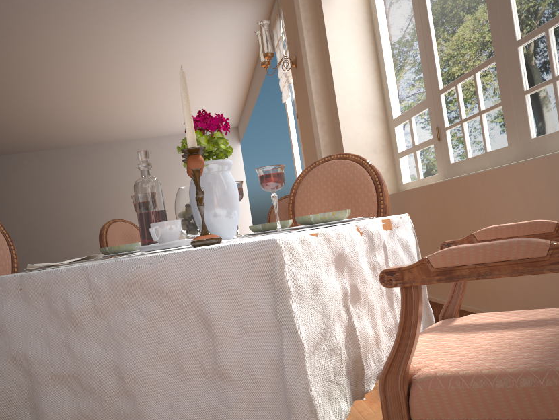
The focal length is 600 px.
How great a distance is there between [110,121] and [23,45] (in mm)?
6196

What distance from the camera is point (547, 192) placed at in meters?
2.14

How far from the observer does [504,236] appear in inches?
51.0

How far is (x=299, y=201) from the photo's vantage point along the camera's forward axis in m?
2.21

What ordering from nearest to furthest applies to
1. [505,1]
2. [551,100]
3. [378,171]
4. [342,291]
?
1. [342,291]
2. [378,171]
3. [551,100]
4. [505,1]

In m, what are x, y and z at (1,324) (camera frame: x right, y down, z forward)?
(-0.50, 0.21, 1.09)

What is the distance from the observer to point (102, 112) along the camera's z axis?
14.3 m

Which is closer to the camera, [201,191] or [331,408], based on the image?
[331,408]

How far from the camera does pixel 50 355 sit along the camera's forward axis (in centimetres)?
104

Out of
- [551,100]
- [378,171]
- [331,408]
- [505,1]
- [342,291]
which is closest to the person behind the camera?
[331,408]

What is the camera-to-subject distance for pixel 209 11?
8.89 meters

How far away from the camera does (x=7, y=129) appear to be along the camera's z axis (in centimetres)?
1465

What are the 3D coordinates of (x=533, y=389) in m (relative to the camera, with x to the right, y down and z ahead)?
(0.37, 0.26, 0.85)

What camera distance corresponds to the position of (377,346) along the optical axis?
115 centimetres

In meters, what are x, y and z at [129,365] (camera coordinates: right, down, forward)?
(-0.24, 0.25, 0.96)

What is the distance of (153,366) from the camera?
947mm

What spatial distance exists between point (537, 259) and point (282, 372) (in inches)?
15.5

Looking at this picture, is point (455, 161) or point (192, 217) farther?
point (455, 161)

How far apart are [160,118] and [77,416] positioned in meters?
15.4

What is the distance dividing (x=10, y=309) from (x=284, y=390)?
0.56m

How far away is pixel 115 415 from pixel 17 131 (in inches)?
611

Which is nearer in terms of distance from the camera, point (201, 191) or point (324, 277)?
point (324, 277)

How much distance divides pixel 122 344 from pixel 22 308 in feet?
0.78
